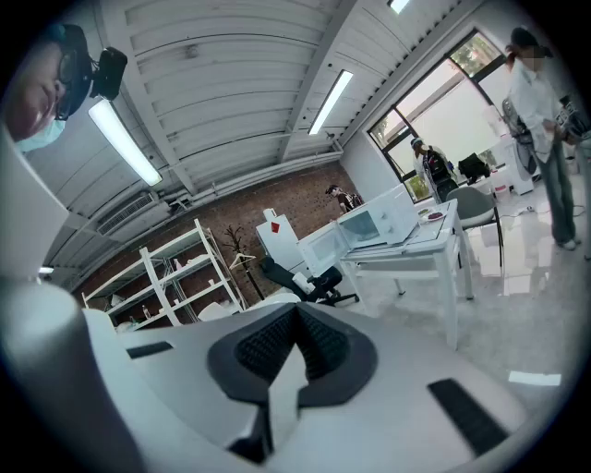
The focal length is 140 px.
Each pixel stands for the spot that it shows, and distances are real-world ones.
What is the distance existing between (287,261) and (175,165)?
2.055 m

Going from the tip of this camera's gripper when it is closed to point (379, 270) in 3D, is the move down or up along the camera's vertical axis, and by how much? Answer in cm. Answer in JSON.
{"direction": "down", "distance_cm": 18.2}

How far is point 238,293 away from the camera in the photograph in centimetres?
211.3

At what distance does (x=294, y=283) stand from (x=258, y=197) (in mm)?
1945

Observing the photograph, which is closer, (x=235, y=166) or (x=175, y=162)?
(x=175, y=162)

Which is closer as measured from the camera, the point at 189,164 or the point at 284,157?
the point at 189,164

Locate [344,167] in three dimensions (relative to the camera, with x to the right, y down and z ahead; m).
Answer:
(1.394, -1.869, 3.544)

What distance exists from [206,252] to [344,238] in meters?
2.325

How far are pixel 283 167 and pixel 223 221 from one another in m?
1.604

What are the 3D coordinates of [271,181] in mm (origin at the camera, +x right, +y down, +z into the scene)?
(-521, -1149, 2879)

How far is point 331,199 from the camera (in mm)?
3206

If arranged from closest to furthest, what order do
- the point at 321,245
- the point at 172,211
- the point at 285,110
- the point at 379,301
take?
the point at 321,245 → the point at 379,301 → the point at 285,110 → the point at 172,211

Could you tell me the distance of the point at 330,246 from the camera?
84.9 cm

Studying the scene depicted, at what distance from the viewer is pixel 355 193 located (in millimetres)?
3458

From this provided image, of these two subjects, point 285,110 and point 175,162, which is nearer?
point 175,162

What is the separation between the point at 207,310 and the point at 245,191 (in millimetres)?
2228

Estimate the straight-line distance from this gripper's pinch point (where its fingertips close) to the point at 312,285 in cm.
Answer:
149.5

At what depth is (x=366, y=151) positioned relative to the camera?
9.173 ft

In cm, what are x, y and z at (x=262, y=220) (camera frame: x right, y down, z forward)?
(-63.0, -27.5, 265.4)

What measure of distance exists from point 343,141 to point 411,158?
66.59 inches

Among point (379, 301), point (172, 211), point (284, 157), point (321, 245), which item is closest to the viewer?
point (321, 245)

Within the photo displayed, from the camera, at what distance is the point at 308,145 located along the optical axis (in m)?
2.922

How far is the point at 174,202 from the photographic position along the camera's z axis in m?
1.819

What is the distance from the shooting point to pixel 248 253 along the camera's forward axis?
8.046ft

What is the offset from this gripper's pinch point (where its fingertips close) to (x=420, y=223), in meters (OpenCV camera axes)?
(0.660, -0.112, 0.470)

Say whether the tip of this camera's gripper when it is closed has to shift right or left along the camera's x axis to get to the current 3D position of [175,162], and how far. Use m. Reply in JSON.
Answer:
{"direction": "left", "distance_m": 1.592}

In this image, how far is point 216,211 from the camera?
2.447 metres
